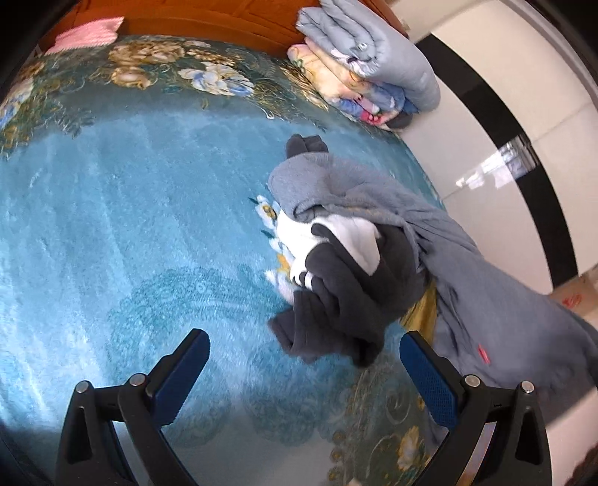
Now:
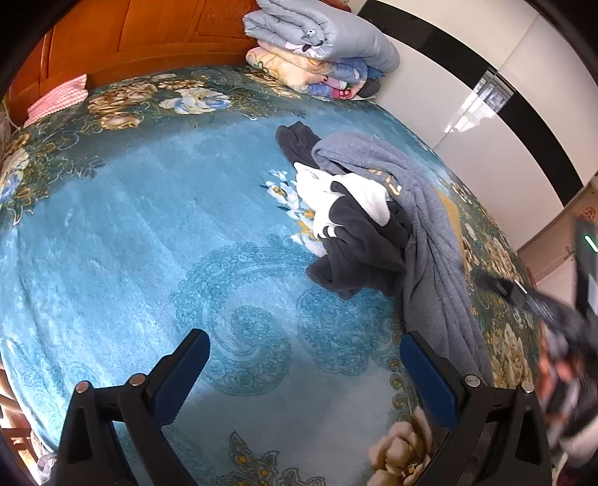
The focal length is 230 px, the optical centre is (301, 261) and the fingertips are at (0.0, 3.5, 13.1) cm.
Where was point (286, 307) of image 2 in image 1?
[236, 359]
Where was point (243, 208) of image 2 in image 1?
[221, 224]
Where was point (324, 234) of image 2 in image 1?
[300, 281]
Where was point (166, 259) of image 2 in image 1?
[115, 265]
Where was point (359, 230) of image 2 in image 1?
[337, 287]
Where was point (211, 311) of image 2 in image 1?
[149, 346]
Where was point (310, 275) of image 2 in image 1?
[272, 328]
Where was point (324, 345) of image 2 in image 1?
[268, 410]
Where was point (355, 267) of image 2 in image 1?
[324, 332]
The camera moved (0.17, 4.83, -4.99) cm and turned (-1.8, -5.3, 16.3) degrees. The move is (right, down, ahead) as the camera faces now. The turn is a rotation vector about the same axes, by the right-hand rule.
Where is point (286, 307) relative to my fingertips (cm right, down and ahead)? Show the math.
Same point in image 1: (236, 359)
Lens distortion: too large to triangulate
Depth by eye ~ 25.9 cm
Right of the camera ~ -1.8 cm
Down from the camera ~ 5.3 cm
From the fingertips = (right, down, depth) - fingertips = (-1.8, 5.3, 25.9) - (0.0, 3.5, 13.1) = (-1.8, 1.8, 12.8) cm
If I closed now, would that point be between the fingertips? no
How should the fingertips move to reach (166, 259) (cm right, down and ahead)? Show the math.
Same point in image 1: (115, 265)
Lens distortion: too large to triangulate
Depth by eye ~ 23.0 cm
Right of the camera ~ -15.5 cm
Down from the camera ~ -0.2 cm
From the fingertips = (right, down, depth) - fingertips = (-15.5, -0.2, 23.0) - (0.0, 3.5, 13.1) = (-15.5, -3.7, 9.9) cm
If I closed now, would that point be between the fingertips? no
